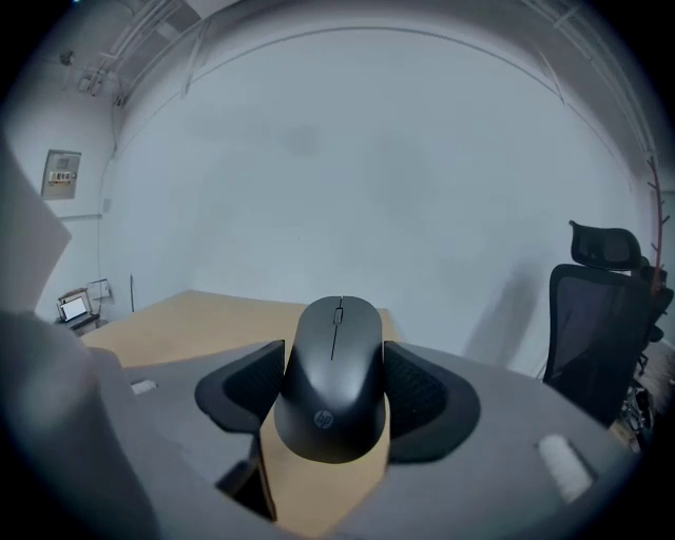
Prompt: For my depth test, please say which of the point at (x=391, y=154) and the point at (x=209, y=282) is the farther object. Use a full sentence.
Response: Of the point at (x=391, y=154) and the point at (x=209, y=282), the more distant from the viewpoint is the point at (x=209, y=282).

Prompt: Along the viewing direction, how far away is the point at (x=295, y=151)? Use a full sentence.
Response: From where the picture was taken, the point at (x=295, y=151) is about 48.2 cm away.

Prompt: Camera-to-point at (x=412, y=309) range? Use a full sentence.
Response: Along the camera's viewing axis, the point at (x=412, y=309) is 53.1 cm out.

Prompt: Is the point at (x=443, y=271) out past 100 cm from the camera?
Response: no

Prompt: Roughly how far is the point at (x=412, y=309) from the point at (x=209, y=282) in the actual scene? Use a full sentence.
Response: The straight-line distance between the point at (x=412, y=309) and the point at (x=209, y=282) is 89.6 cm.

